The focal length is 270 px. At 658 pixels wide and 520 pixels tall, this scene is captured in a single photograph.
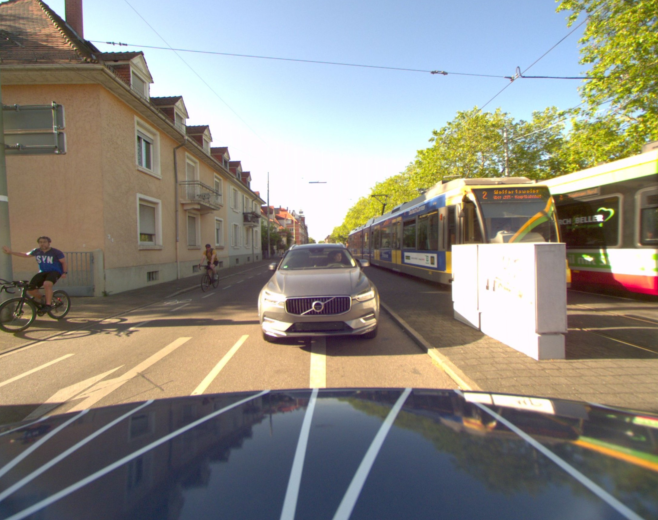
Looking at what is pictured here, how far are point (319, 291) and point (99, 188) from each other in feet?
30.6

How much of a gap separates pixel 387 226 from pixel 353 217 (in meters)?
64.0

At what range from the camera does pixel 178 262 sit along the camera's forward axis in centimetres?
1377

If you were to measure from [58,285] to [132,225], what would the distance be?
5.08 meters

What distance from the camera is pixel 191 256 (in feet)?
50.4

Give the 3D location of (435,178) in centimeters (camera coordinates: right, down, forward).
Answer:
(1017, -785, 2663)

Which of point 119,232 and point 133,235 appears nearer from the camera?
point 119,232

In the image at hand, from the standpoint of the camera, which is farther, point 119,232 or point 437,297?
point 119,232

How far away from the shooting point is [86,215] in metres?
8.80

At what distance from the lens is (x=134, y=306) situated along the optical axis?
8.41 m

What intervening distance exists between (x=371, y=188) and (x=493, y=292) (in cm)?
5925

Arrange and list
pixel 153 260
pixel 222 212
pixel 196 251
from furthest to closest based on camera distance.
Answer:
pixel 222 212 → pixel 196 251 → pixel 153 260

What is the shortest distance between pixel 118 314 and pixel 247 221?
2007 centimetres

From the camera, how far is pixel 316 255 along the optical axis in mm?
5792

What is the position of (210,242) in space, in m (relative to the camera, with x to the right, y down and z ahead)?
(-7.98, -1.15, 17.96)

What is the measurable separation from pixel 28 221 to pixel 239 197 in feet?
54.4

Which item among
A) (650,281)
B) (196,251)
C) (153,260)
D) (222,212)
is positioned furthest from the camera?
(222,212)

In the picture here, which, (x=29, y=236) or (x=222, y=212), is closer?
(x=29, y=236)

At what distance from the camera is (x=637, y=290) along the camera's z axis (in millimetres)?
6308

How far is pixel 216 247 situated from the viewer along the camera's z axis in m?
19.0

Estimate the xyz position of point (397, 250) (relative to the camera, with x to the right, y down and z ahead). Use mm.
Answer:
(3082, -428, 12647)

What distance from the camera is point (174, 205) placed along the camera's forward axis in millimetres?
13412

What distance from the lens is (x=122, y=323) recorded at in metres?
6.63
